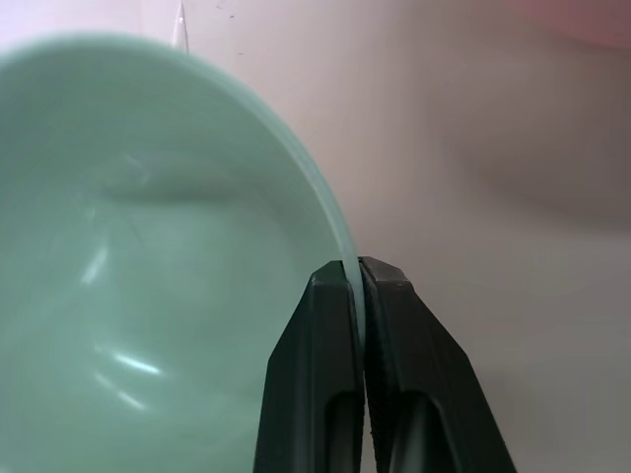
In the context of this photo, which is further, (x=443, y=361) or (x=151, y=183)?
(x=151, y=183)

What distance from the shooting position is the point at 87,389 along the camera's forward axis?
0.127 meters

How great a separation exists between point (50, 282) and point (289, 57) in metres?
0.120

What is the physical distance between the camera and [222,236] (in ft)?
0.394

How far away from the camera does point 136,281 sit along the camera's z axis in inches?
5.06

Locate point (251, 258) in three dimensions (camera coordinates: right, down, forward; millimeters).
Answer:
(-19, 6, 118)

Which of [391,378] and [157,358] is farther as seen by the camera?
[157,358]

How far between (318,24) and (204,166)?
0.080 m

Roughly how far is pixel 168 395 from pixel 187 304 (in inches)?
1.23

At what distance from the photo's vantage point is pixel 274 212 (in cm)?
11.3

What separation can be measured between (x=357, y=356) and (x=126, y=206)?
0.318ft

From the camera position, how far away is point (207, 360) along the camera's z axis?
12.5 centimetres

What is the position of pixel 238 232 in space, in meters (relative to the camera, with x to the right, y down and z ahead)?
(-0.023, -0.002, 0.118)

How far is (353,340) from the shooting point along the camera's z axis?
65mm

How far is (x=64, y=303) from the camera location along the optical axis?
129mm

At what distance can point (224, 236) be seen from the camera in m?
0.120

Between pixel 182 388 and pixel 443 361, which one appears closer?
pixel 443 361

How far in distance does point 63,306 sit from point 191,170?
6.6 centimetres

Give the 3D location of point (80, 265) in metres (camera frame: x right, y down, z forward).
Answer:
(-0.079, 0.009, 0.129)

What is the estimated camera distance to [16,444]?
0.120 meters

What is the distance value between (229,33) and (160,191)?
3.50 inches
